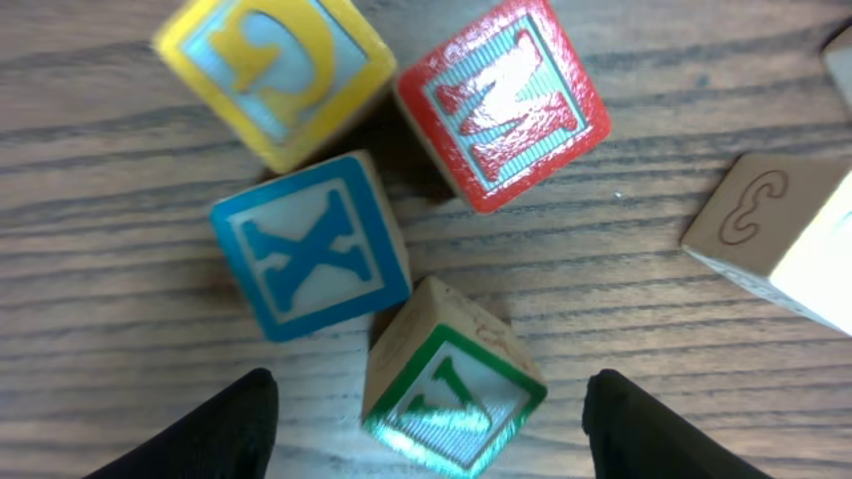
From where the fingers are now, what move reaches the blue block at pixel column 306, row 228? Give all three directions.
A. right by 2 cm, then up by 4 cm, then forward by 0 cm
B. left by 2 cm, then down by 4 cm, then forward by 0 cm
C. left by 2 cm, then up by 4 cm, then forward by 0 cm
D. right by 2 cm, then down by 4 cm, then forward by 0 cm
Answer: C.
how far to the pale wooden block at pixel column 454, row 390 from the fingertips
Measure in centimetres. Round it.
Answer: 1 cm.
